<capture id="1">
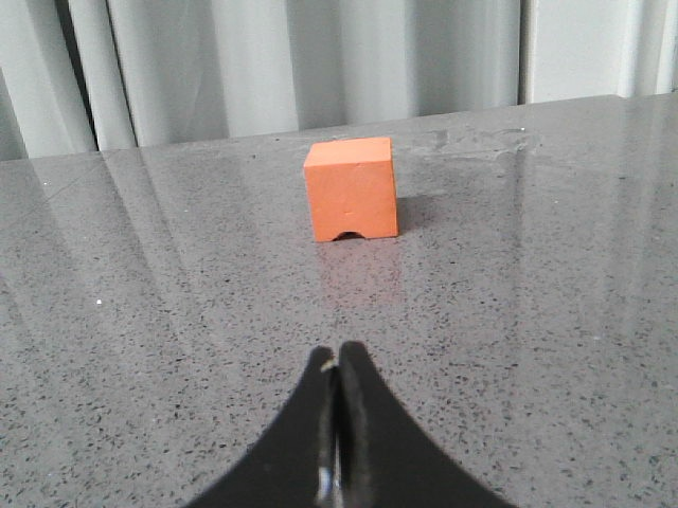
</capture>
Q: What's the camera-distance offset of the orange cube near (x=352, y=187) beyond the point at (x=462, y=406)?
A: approximately 14.1 centimetres
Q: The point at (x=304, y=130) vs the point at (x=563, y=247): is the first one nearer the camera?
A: no
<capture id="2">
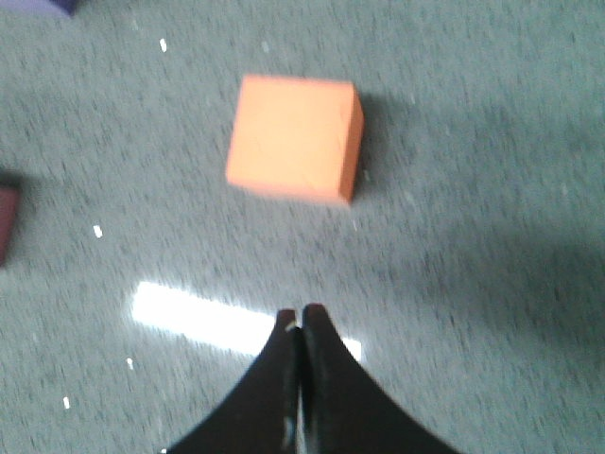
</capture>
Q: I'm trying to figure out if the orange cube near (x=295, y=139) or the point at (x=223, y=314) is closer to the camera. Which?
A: the orange cube near (x=295, y=139)
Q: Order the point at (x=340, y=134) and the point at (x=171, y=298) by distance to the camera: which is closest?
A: the point at (x=340, y=134)
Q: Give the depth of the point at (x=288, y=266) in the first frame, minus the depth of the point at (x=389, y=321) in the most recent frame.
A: 7.6 centimetres
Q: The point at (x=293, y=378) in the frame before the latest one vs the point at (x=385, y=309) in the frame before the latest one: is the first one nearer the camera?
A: yes
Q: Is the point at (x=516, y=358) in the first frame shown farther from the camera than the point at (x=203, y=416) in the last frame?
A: no
